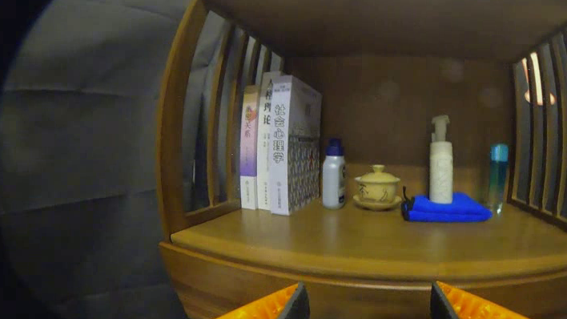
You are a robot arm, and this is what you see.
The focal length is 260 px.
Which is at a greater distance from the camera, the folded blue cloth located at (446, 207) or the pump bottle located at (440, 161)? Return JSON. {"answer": "pump bottle"}
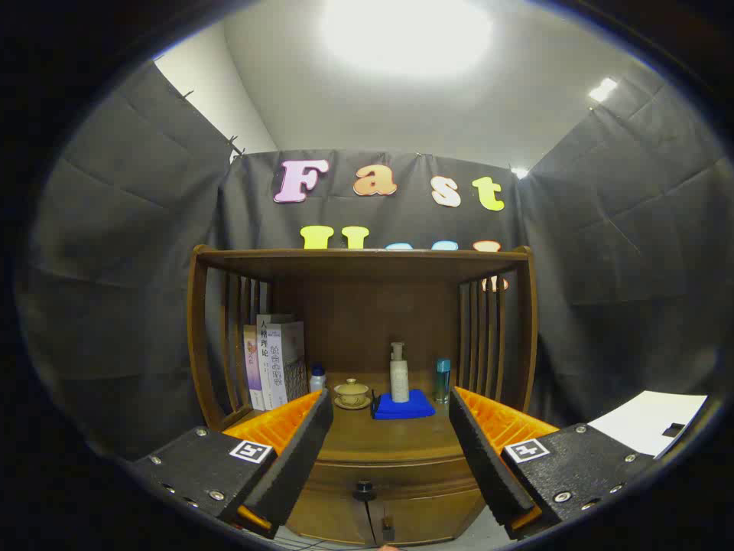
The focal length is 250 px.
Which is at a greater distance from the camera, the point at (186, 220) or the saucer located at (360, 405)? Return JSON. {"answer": "point at (186, 220)"}
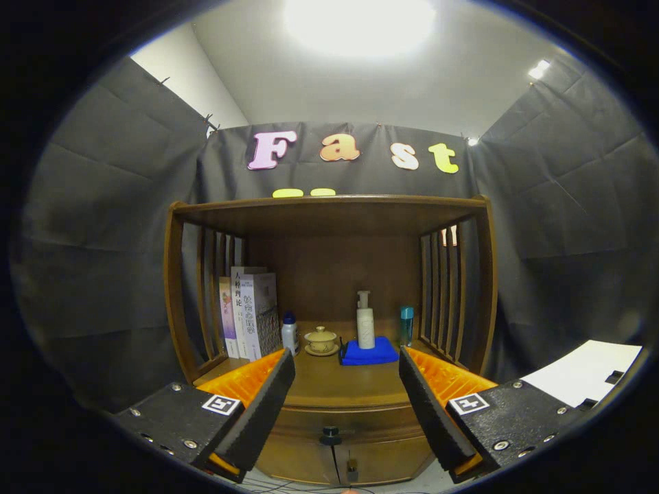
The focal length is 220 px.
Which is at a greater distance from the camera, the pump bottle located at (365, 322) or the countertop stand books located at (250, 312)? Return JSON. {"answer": "pump bottle"}
